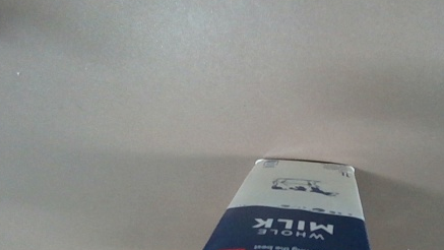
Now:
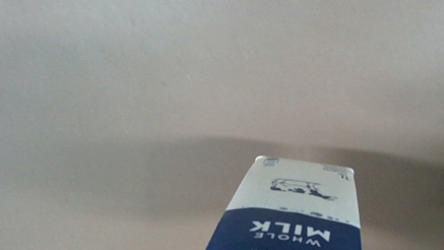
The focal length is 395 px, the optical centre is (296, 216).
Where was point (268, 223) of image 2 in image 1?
moved
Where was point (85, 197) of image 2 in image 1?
out of view
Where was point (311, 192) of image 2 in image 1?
moved
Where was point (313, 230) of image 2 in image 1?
moved
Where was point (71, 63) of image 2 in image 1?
hidden
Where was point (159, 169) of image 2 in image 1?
out of view
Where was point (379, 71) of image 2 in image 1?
out of view
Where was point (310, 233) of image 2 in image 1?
moved
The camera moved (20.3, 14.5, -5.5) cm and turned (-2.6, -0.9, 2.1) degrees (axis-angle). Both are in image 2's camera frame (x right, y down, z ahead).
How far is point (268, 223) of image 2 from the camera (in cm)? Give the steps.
Match in image 1: it moved, so can't triangulate
Depth by eye ≈ 17.8 cm
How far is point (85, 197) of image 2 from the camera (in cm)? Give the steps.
Match in image 1: out of view, so can't triangulate
Depth by eye ≈ 43.8 cm
